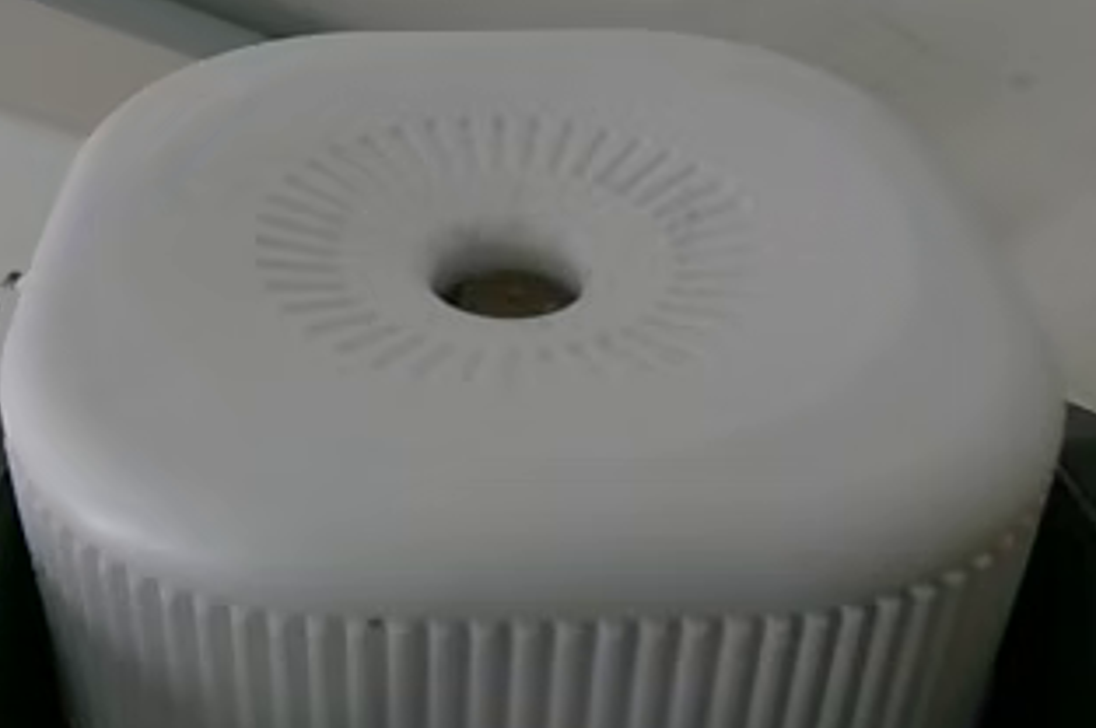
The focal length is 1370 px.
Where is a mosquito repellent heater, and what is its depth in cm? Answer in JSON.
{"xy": [533, 428], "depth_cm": 6.6}
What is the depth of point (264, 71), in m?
0.097
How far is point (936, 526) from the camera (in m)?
0.063
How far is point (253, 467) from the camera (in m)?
0.065
